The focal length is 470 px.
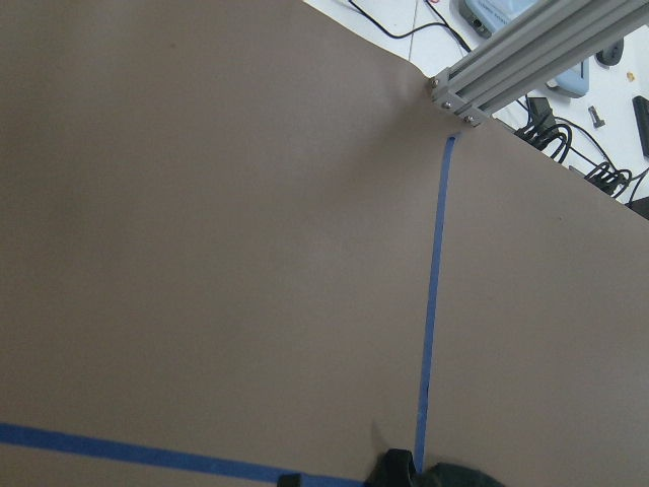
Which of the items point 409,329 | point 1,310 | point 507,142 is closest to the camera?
point 1,310

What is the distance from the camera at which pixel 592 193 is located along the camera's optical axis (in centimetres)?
61.7

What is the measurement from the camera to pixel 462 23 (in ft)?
2.45

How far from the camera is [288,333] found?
348 millimetres

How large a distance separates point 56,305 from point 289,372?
0.16 meters

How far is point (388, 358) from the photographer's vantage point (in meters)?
0.38

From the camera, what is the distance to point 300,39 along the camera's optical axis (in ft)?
1.40

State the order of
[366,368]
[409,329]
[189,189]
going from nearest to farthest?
[189,189]
[366,368]
[409,329]

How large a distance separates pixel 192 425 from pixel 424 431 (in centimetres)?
18.9

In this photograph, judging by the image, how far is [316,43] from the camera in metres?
0.43

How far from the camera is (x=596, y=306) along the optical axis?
556 millimetres

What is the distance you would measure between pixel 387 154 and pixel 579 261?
291mm

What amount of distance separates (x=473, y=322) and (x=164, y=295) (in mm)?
278

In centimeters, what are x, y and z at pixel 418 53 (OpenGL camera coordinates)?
(13.3, 27.6, -67.5)

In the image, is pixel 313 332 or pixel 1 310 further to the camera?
pixel 313 332

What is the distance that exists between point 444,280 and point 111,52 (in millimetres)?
327

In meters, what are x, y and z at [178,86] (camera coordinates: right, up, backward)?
(-0.109, 0.119, -0.353)

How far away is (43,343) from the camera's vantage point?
27.1cm

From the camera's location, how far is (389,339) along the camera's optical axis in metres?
0.39

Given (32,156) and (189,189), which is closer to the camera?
(32,156)

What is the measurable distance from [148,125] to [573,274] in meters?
0.48

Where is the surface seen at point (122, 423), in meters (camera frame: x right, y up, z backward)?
(-0.121, -0.106, -0.281)
